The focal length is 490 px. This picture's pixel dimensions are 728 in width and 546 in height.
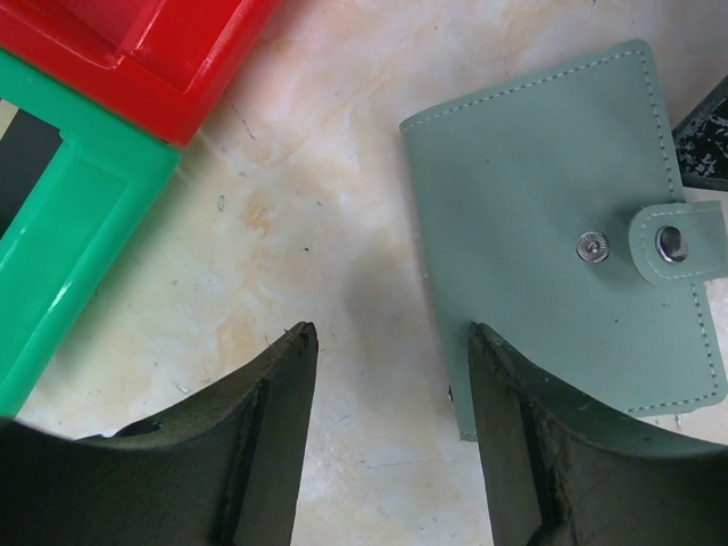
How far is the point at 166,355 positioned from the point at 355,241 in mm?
85

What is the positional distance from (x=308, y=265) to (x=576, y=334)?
0.301ft

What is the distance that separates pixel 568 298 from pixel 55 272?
0.156m

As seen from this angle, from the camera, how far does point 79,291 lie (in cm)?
16.2

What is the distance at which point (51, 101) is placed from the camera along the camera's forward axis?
133 mm

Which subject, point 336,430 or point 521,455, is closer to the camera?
point 521,455

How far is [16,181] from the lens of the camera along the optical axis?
19.7 cm

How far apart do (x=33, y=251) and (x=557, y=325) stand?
158 millimetres

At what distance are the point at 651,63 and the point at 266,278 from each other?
13.8cm

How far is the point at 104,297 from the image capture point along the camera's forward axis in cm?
19.5

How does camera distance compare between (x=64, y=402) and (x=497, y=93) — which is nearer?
(x=497, y=93)

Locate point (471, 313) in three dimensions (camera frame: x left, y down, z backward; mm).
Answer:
(-34, 13, -152)

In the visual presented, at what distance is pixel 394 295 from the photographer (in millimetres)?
171

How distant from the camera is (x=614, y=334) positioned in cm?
13.5

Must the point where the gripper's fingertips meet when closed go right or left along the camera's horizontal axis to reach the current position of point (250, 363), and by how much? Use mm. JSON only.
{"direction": "left", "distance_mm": 34}

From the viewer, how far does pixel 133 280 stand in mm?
192

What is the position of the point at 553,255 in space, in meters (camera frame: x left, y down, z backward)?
(-0.055, -0.005, -0.140)

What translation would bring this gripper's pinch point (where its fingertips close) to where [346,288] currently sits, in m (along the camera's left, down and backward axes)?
(0.014, -0.014, -0.025)

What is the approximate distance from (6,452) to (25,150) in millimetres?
200

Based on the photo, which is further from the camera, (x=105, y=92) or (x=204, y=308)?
(x=204, y=308)

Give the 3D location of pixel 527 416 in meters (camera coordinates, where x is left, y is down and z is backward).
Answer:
(-0.029, 0.026, -0.086)

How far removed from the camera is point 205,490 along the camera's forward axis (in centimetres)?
6.2

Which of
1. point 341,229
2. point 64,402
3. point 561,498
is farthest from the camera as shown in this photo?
point 64,402

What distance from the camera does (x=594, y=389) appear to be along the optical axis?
0.453ft

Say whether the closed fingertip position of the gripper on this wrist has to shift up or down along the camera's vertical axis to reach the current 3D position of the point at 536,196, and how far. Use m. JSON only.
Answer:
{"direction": "up", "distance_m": 0.042}

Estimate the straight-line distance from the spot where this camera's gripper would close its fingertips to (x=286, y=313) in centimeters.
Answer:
4.8

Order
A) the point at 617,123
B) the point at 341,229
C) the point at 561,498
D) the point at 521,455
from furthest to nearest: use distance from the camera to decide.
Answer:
the point at 341,229, the point at 617,123, the point at 521,455, the point at 561,498
